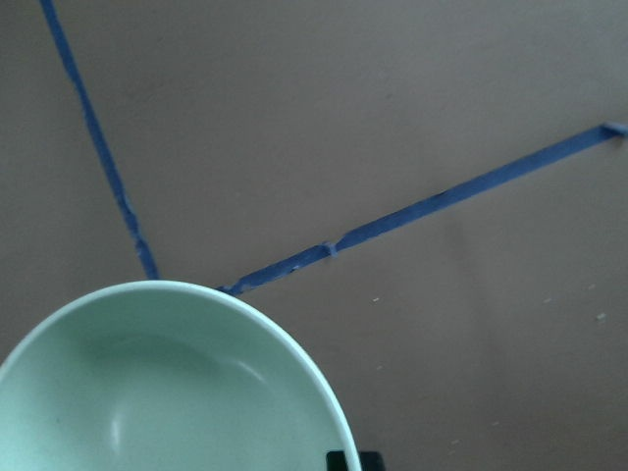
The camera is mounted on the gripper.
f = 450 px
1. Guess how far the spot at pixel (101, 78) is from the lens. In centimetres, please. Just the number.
33.2
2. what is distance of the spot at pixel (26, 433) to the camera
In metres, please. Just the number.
0.181
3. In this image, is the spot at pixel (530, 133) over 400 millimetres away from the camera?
no
